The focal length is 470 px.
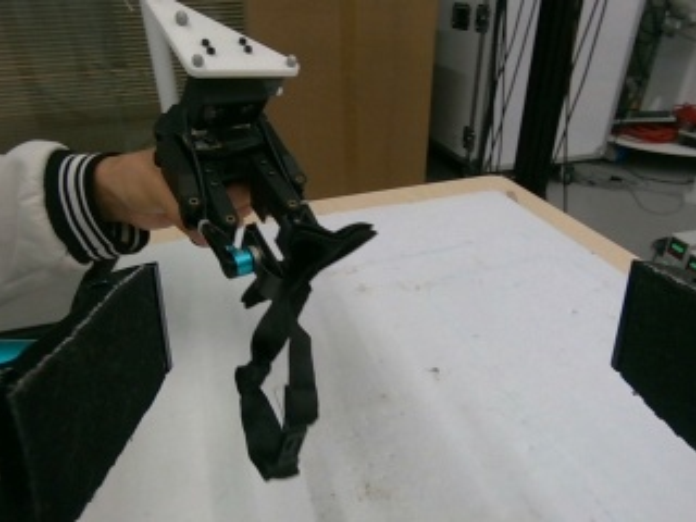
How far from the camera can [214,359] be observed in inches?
15.27

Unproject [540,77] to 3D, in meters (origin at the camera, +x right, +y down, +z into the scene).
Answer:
(0.521, -0.499, 1.283)

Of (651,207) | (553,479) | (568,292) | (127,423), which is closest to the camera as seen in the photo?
(127,423)

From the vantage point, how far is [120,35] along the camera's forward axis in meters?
2.227

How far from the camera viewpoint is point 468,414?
1.103 feet

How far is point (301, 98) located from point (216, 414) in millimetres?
1674

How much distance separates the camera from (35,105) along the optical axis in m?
2.253

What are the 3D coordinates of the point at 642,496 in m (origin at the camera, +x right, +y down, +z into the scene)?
(0.175, 0.140, 0.281)

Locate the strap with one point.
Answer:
(279,370)

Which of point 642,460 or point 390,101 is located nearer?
point 642,460

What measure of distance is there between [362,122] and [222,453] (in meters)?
1.784

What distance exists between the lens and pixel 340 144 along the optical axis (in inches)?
77.40

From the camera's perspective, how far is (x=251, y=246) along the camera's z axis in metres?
0.255

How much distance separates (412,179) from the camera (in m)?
2.132

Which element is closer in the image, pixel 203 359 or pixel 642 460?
pixel 642 460

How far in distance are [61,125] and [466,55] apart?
198.9 cm

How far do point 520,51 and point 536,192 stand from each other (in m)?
0.414

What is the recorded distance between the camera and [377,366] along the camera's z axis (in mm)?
379
